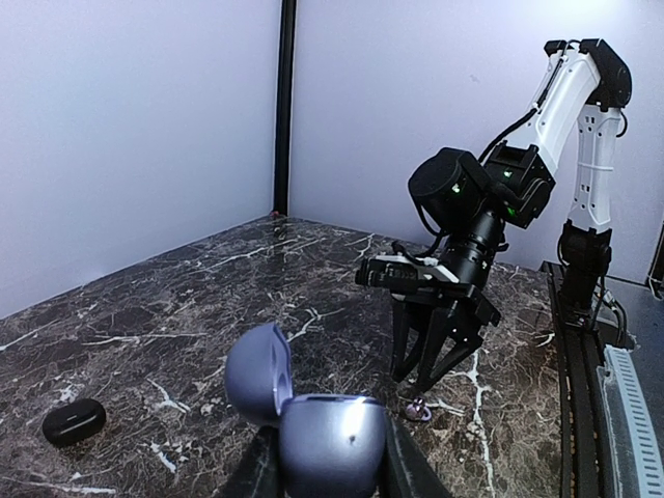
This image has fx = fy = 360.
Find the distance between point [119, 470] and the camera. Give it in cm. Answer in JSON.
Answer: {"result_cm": 22.2}
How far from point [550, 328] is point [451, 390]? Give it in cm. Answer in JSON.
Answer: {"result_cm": 23.6}
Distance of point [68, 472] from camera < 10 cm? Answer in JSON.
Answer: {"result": false}
